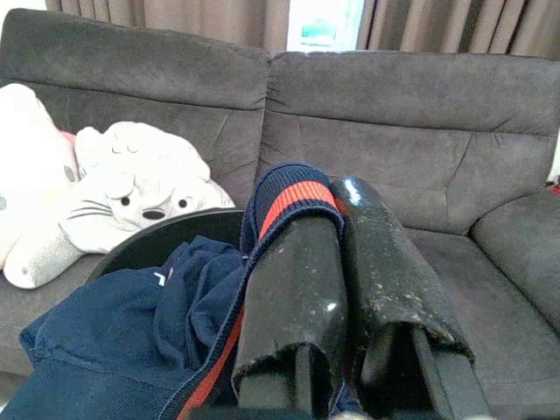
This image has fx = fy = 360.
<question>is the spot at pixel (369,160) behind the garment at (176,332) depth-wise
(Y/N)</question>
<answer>Y</answer>
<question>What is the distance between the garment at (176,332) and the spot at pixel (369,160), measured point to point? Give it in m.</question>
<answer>approx. 0.864 meters</answer>
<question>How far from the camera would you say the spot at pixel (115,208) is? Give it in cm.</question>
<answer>approx. 71.7 centimeters</answer>
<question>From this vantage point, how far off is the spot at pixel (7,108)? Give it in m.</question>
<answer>approx. 0.776 meters</answer>
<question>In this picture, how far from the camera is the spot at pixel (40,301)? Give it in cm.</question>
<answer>approx. 68.5 centimeters</answer>
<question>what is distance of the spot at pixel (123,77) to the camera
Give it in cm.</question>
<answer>approx. 101.6 centimeters</answer>
